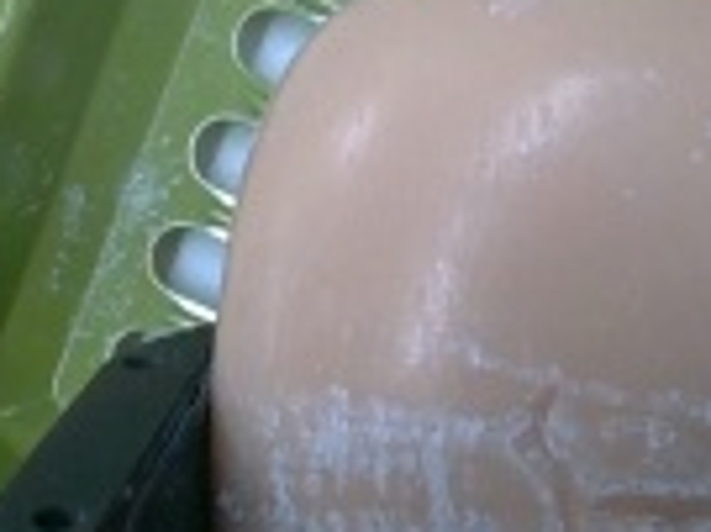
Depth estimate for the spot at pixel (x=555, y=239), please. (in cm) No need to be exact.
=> 7 centimeters
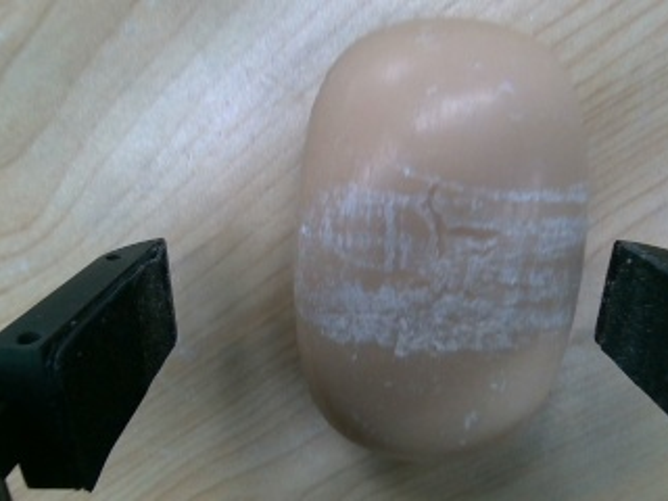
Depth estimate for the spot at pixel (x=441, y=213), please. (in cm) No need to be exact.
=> 8 centimeters
